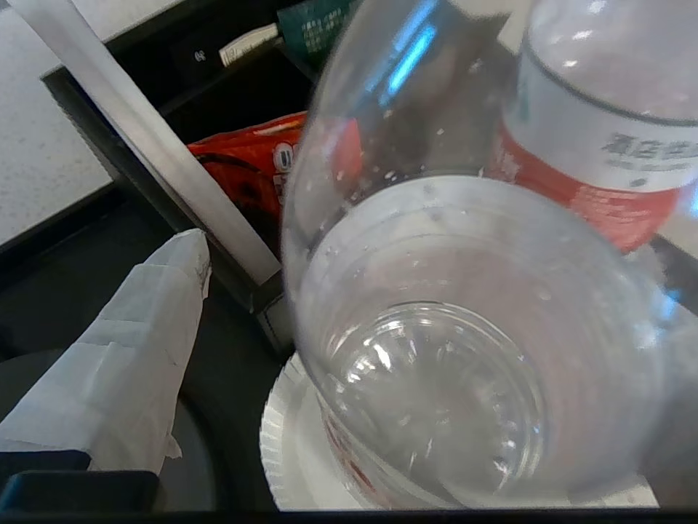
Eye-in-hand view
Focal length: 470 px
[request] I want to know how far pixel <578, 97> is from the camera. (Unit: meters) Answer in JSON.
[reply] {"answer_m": 0.105}
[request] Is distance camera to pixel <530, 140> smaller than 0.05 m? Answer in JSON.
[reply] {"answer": false}
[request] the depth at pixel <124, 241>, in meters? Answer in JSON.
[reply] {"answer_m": 0.241}
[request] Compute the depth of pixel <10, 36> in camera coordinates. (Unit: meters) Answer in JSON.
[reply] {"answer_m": 0.350}
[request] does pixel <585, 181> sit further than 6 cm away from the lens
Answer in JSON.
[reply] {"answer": true}
